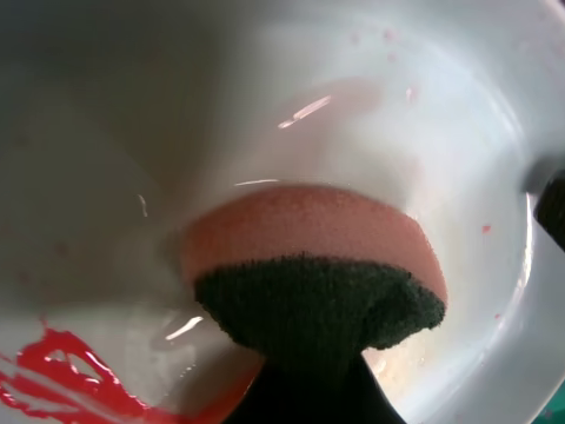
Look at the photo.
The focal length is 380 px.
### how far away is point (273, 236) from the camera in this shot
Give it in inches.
Roughly 3.0 in.

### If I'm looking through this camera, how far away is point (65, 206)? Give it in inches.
Roughly 3.0 in.

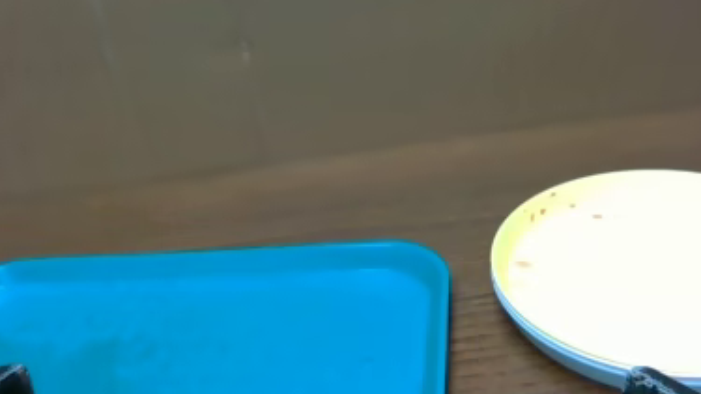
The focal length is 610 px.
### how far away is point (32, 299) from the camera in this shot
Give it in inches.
Roughly 19.2 in.

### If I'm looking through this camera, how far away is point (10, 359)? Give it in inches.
Roughly 16.7 in.

